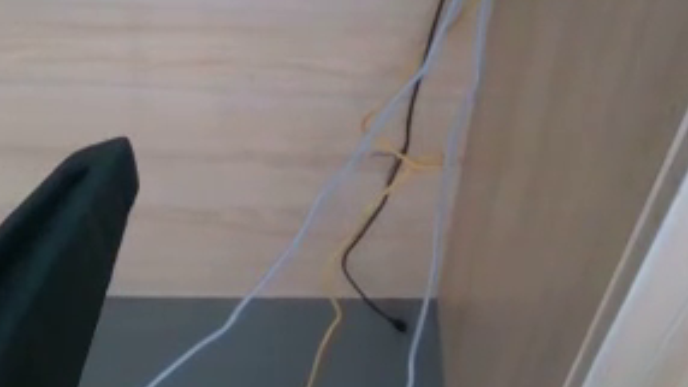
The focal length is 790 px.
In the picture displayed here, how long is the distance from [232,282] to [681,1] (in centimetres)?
101.5

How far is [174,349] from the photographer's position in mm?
1289

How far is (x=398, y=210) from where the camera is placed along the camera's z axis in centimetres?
118.1

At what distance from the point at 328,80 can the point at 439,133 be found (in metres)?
0.168

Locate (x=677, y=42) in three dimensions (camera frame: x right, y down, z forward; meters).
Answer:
(0.173, -0.078, 0.405)

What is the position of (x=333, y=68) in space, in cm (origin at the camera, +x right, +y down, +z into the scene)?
(-1.0, -15.5, 100.4)

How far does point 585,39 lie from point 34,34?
68.6cm

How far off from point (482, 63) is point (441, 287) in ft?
1.443

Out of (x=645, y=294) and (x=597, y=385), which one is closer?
(x=645, y=294)

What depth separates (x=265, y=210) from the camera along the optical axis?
1196 millimetres

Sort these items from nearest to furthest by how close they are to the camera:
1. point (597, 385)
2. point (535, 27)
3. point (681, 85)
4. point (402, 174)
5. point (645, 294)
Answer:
point (681, 85)
point (645, 294)
point (597, 385)
point (535, 27)
point (402, 174)

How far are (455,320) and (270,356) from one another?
320mm

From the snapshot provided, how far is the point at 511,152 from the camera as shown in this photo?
807mm

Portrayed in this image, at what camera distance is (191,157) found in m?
1.122

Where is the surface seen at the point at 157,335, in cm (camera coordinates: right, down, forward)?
(-29.4, 22.9, 130.6)

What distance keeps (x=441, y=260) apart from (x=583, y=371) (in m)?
0.708

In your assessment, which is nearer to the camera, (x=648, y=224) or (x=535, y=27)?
(x=648, y=224)

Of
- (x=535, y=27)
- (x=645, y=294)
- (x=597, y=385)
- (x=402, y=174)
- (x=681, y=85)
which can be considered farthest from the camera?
(x=402, y=174)

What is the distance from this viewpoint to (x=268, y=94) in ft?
3.403

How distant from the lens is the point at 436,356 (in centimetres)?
126.3

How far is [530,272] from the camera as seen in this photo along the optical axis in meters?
0.710

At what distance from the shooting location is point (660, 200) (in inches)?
16.51
